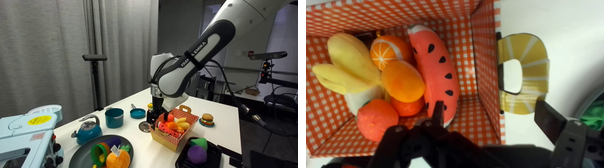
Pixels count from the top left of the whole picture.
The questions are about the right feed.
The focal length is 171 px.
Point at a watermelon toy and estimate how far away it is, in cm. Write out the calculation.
Pixel: (438, 77)
Edge pixels: (425, 26), (449, 124)
Size in the image = √((449 - 425)² + (124 - 26)²) = 101 px
Actual size ≈ 12.5 cm
Distance from the camera = focal length × actual size / size in the image = 171 × 12.5 / 101 = 21.2 cm
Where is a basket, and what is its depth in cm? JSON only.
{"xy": [485, 69], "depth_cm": 19.5}
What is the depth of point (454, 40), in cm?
25.4
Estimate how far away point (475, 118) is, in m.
0.23
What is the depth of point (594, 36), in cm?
23.6
